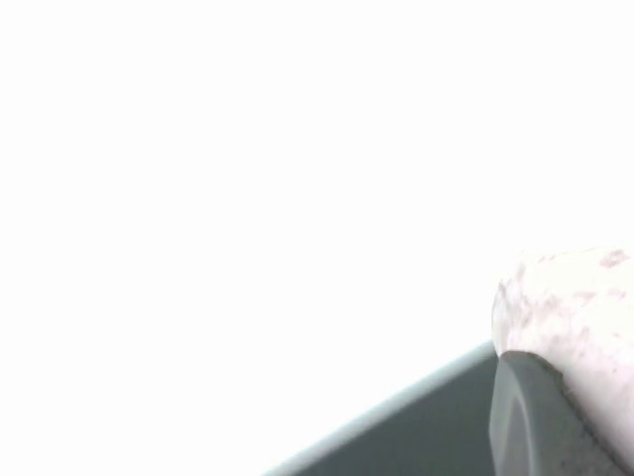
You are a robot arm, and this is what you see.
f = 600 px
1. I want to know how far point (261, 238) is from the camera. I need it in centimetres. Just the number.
53.4
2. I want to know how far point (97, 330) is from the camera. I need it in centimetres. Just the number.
49.1
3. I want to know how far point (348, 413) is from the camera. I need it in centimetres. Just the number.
64.5
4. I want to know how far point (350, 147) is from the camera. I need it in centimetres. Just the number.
54.4
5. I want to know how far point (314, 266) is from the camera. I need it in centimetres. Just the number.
56.9
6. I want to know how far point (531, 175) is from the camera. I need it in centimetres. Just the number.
66.3
